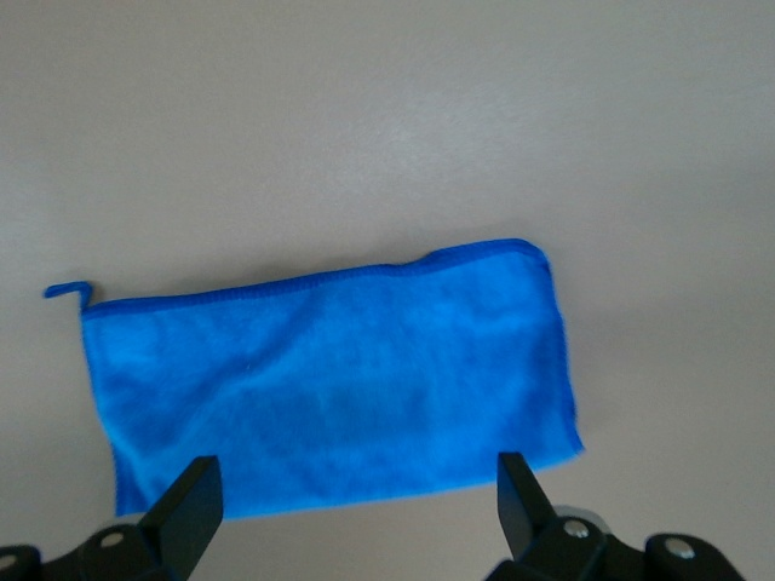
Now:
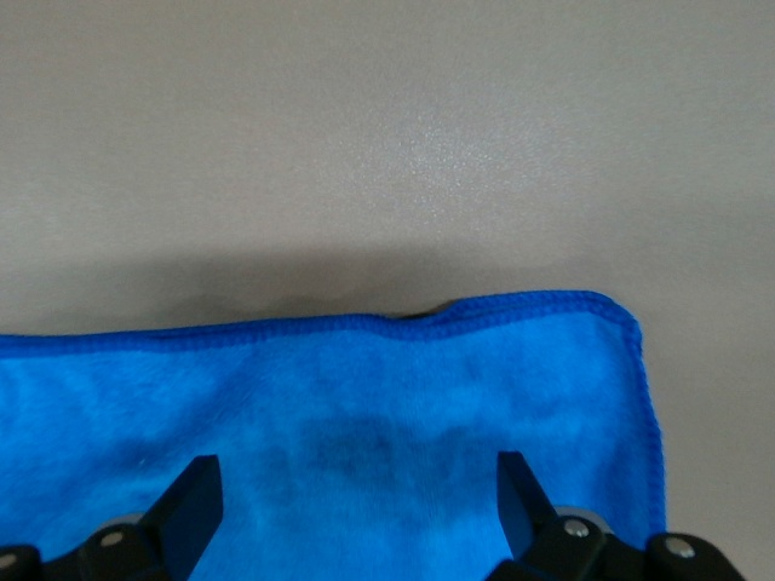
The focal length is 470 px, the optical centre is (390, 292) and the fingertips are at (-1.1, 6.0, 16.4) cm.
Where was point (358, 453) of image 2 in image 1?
[380, 352]
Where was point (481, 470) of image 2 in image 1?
[459, 357]
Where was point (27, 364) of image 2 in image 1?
[172, 313]
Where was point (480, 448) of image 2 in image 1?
[457, 343]
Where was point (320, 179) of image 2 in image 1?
[342, 183]
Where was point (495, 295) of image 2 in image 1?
[457, 246]
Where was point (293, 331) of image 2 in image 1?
[334, 278]
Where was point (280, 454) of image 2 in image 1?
[332, 357]
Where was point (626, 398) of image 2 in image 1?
[545, 304]
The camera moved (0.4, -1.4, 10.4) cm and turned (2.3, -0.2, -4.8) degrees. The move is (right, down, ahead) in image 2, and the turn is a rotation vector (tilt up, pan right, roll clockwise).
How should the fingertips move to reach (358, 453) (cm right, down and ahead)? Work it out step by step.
Match in image 1: (380, 352)
Lens distortion: small
With the camera's turn undone = (380, 352) rotated by (-2.3, 0.2, 4.8) degrees = (376, 370)
Parallax in y = 370 - 453 = -83 px
Pixels from centre = 370 - 292 = 78 px
Depth = (focal length · move down - pixels from centre · move ahead) / parallax = (470 · (-1.4) - 78 · 10.4) / (-83) = (-658 - 811.2) / (-83) = -1469.2 / (-83) = 17.7 cm
Right of the camera = (x - centre x) · depth / focal length = (358 - 390) · 17.7 / 470 = -1.2 cm
Down from the camera = (y - centre y) · depth / focal length = (453 - 292) · 17.7 / 470 = 6.1 cm
From the fingertips = (right, down, depth) - fingertips = (-1.2, 6.1, 17.7) - (-1.1, 6.0, 16.4) = (-0.1, 0.1, 1.3) cm
Between the fingers? maybe
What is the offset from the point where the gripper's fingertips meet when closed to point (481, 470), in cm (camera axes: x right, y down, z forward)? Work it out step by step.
Match in image 1: (459, 357)
Lens distortion: small
With the camera's turn undone = (459, 357) rotated by (-2.3, 0.2, 4.8) degrees = (455, 382)
Parallax in y = 382 - 470 = -88 px
Pixels from centre = 382 - 292 = 90 px
Depth = (focal length · move down - pixels from centre · move ahead) / parallax = (470 · (-1.4) - 90 · 10.4) / (-88) = (-658 - 936) / (-88) = -1594 / (-88) = 18.1 cm
Right of the camera = (x - centre x) · depth / focal length = (481 - 390) · 18.1 / 470 = 3.5 cm
Down from the camera = (y - centre y) · depth / focal length = (470 - 292) · 18.1 / 470 = 6.9 cm
From the fingertips = (right, down, depth) - fingertips = (3.5, 6.9, 18.1) - (-1.1, 6.0, 16.4) = (4.6, 0.9, 1.7) cm
Between the fingers? no
